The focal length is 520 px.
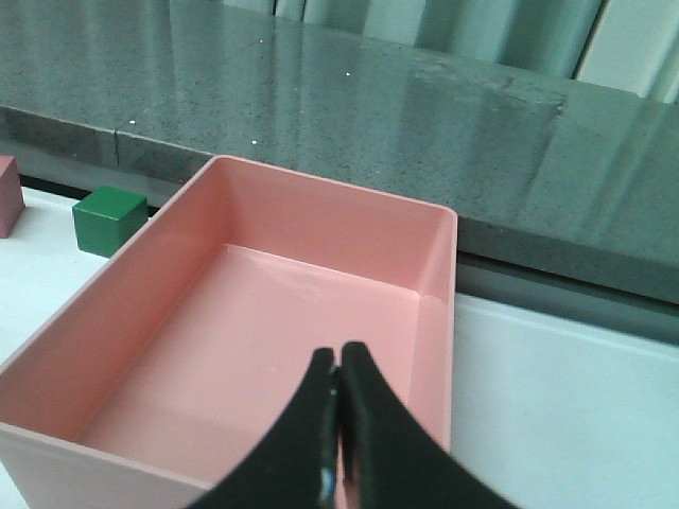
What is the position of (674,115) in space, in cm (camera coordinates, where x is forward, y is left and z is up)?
(95.1, -61.1, 23.0)

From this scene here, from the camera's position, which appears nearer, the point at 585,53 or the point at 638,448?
the point at 638,448

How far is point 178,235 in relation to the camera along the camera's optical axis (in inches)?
17.65

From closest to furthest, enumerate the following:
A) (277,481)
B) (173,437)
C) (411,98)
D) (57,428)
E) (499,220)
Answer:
(277,481)
(57,428)
(173,437)
(499,220)
(411,98)

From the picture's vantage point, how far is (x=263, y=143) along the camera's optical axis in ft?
1.855

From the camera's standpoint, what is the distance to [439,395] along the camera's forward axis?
1.073 feet

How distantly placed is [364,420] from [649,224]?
58.0cm

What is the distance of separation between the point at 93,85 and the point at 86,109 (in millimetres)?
72

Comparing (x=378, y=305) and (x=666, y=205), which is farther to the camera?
(x=666, y=205)

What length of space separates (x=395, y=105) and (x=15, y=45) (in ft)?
1.647

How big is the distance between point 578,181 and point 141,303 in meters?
0.503

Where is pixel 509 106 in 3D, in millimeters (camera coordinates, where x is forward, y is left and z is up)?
(828, -274, 214)

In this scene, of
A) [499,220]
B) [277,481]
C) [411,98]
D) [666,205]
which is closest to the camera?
[277,481]

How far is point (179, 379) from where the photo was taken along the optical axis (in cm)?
40.5

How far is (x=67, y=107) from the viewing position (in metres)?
0.553

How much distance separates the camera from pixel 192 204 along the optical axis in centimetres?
46.5

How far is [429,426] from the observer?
32.7cm

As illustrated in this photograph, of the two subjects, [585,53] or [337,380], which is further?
[585,53]

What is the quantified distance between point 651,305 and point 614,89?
2.127 ft

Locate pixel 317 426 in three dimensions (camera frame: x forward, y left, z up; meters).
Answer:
(0.080, 0.003, -0.028)

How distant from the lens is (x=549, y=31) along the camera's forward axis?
1.026 meters

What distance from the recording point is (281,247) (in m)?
0.548

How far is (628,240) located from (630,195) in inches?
4.77
